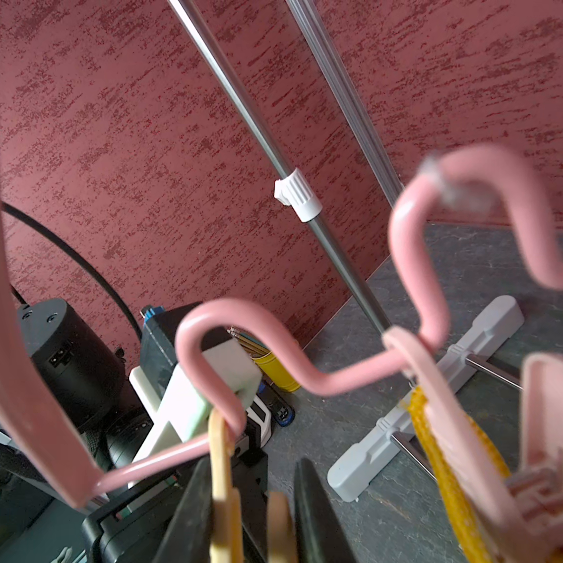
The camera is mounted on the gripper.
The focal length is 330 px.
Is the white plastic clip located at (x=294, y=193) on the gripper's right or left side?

right

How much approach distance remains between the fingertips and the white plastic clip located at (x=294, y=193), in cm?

30.9 cm

